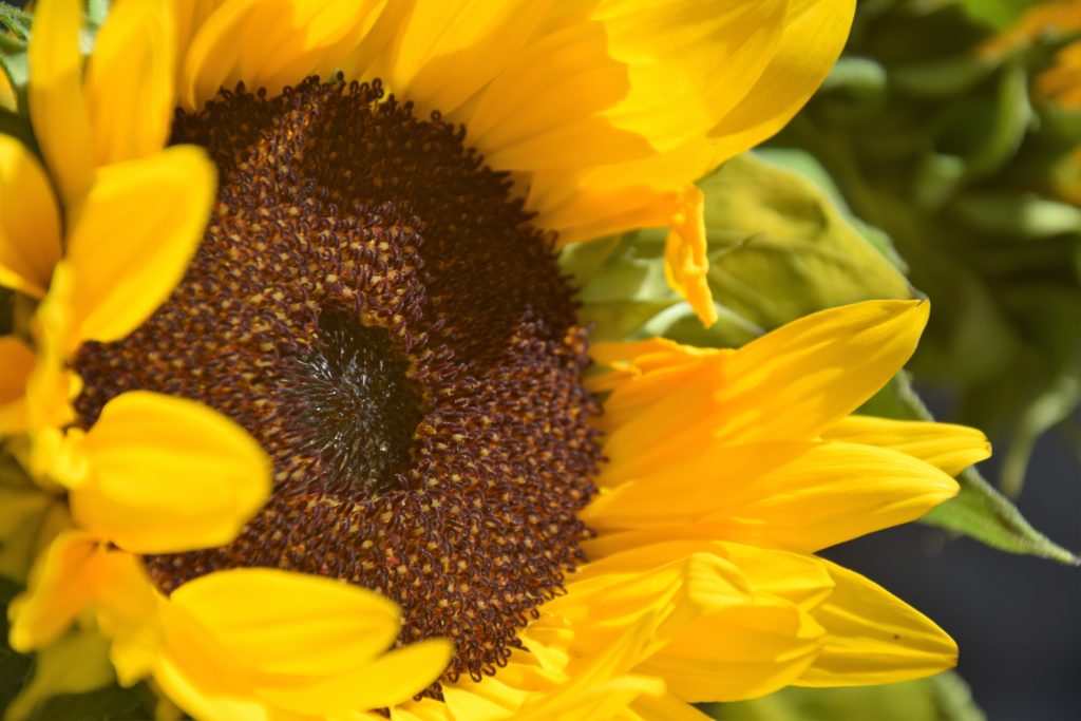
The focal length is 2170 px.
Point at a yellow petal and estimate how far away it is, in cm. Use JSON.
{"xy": [778, 494], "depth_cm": 32.6}
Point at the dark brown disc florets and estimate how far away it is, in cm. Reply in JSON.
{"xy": [378, 364], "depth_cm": 31.9}
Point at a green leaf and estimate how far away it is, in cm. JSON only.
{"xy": [745, 259], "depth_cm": 36.1}
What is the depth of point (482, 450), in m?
0.324
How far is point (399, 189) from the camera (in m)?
0.321
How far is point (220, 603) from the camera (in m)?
0.266
